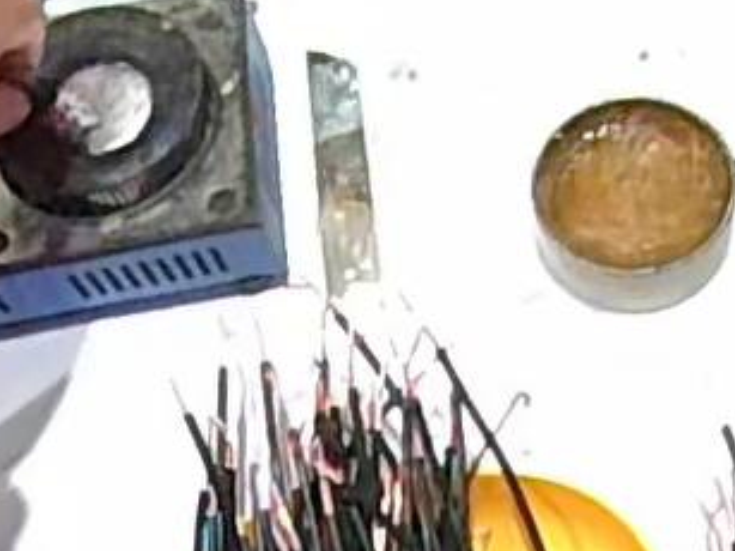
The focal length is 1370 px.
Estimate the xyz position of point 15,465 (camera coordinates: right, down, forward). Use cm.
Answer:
(-10.8, 5.9, 44.8)

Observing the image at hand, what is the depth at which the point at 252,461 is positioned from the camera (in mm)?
389

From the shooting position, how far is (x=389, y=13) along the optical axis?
49.9 cm

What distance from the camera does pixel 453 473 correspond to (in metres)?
0.383

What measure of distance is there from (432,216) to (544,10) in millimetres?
92

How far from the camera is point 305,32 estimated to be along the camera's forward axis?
0.499 m

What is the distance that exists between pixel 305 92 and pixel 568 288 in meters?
0.121

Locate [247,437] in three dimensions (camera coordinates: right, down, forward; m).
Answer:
(-0.033, 0.045, 0.392)

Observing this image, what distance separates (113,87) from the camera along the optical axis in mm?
439

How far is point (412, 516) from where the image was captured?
0.378 meters

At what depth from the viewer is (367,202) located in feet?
1.519

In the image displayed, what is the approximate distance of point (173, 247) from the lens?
43.6 centimetres

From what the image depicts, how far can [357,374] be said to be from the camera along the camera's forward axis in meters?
0.383

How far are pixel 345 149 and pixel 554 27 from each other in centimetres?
8.8

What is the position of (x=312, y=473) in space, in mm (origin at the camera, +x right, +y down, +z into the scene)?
(-14, 53, 378)

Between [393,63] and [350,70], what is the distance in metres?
0.016

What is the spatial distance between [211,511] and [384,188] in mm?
131
